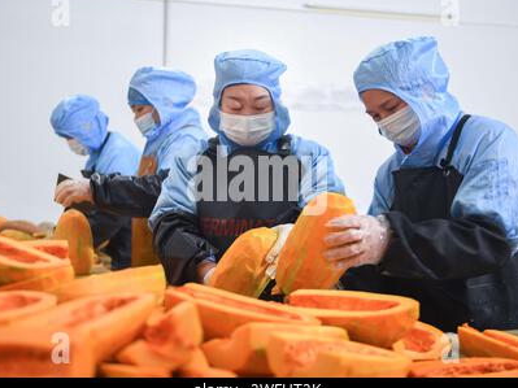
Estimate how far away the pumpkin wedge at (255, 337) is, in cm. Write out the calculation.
Endpoints: (210, 339), (347, 339)
Real size: about 13.2 cm
Size in the image = 347 - 210 = 137 px
Focal length: about 620 px
Depth = focal length * real size / size in the image = 620 * 13.2 / 137 = 59.7 cm
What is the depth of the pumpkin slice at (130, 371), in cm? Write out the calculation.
Endpoints: (98, 370), (169, 370)
Real size: about 6.4 cm
Size in the image = 169 - 98 = 71 px
Depth = focal length * real size / size in the image = 620 * 6.4 / 71 = 55.9 cm
